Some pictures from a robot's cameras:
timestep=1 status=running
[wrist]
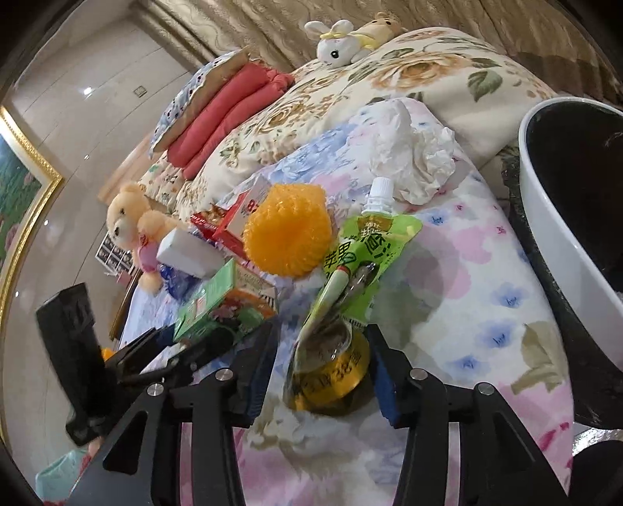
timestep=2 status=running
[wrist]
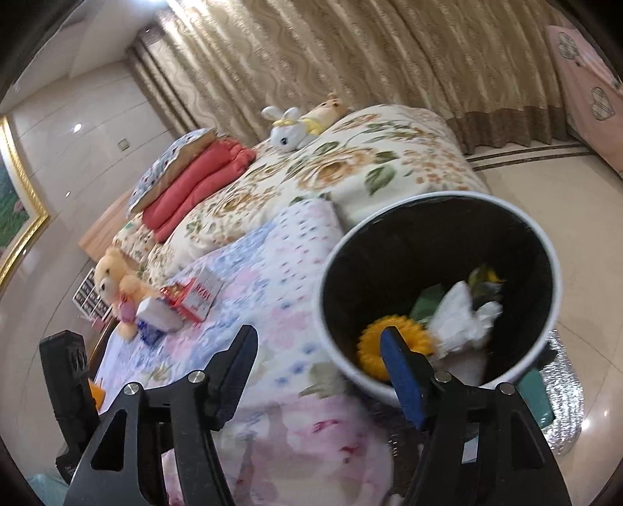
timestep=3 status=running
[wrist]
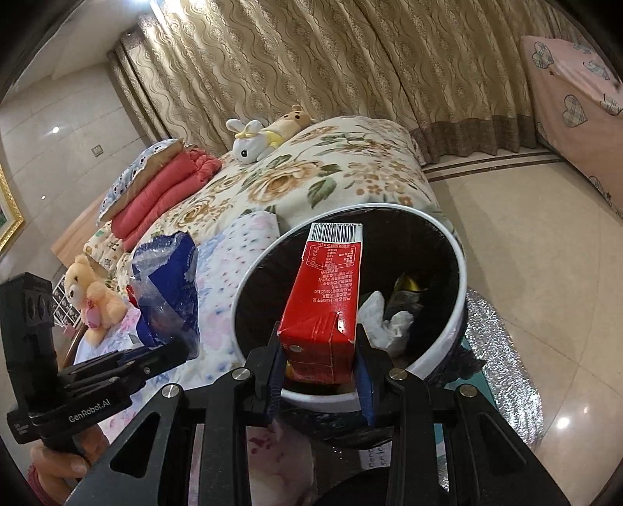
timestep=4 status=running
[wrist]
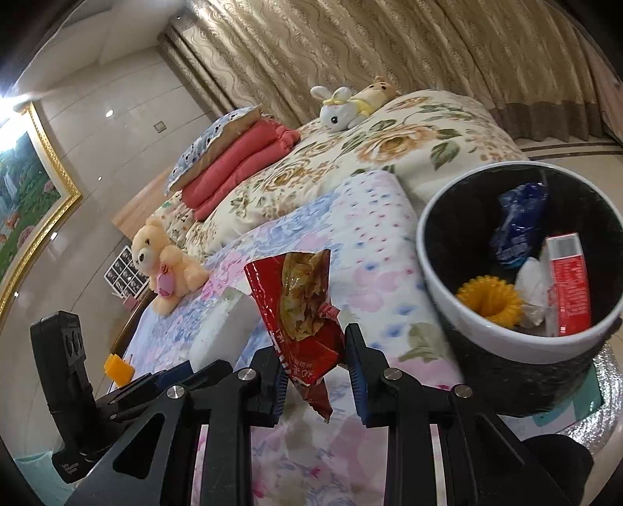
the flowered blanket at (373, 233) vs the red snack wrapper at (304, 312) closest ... the red snack wrapper
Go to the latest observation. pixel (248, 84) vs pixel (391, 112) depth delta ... 758 mm
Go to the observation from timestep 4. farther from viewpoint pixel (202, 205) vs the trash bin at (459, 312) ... pixel (202, 205)
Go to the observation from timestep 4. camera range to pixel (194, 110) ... 1501 mm
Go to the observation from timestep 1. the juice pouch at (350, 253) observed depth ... 114 mm
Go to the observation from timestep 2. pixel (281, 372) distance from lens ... 204 mm
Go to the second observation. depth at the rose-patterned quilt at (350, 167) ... 430 mm
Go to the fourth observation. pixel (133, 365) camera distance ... 452 mm
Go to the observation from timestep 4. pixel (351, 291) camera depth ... 233 mm
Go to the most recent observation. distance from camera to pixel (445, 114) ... 416 mm
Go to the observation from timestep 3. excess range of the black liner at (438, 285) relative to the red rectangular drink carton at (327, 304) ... 93 mm
